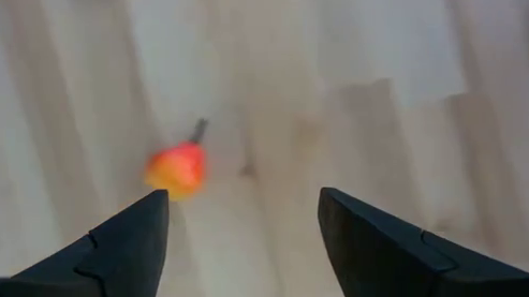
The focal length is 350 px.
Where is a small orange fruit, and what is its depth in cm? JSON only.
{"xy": [175, 167], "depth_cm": 17.6}
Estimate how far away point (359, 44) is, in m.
0.20
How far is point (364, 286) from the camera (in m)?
0.08
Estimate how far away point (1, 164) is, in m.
0.19
